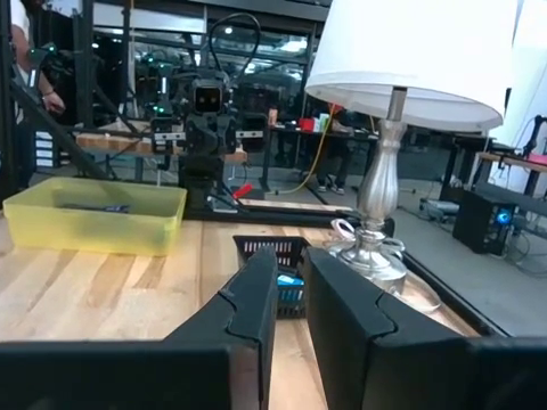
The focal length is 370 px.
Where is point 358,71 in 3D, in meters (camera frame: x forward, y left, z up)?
(0.420, -0.096, 0.151)

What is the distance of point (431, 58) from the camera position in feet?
1.296

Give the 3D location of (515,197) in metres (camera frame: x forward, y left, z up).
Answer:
(3.151, -2.028, 0.063)

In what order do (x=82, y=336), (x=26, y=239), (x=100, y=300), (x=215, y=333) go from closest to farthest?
(x=215, y=333) → (x=82, y=336) → (x=100, y=300) → (x=26, y=239)

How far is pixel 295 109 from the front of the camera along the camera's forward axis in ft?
14.359

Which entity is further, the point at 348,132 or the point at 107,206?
the point at 348,132

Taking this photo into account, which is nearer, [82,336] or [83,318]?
[82,336]

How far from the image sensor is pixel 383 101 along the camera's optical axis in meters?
0.563

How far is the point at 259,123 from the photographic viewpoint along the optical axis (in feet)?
1.982

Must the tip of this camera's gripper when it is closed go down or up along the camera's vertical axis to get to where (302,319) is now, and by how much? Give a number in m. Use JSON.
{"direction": "down", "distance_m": 0.122}

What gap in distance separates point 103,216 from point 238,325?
20.88 inches

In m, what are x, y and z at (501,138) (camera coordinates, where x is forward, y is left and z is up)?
(4.076, -2.480, 0.725)

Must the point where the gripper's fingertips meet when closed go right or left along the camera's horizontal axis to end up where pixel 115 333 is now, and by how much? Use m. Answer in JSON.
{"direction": "left", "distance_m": 0.173}

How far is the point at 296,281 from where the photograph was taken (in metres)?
0.457

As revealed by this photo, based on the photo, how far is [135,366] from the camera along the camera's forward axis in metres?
0.035

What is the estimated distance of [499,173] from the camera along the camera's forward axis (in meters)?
3.603

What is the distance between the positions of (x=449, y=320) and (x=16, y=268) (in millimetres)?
579

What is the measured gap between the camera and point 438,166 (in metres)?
4.525

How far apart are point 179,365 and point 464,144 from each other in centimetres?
438.8

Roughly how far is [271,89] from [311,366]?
415.2 cm

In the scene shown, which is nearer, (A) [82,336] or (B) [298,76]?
(A) [82,336]

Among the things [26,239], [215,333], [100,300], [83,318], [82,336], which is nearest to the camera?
[215,333]

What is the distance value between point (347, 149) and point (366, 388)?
442.3cm

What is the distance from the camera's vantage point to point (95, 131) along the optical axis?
1831 millimetres

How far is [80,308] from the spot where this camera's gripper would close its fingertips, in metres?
0.396

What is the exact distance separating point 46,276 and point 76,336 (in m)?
0.146

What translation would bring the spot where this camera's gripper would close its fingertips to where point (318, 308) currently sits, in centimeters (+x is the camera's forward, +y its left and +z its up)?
(-2.3, -0.3, -0.6)
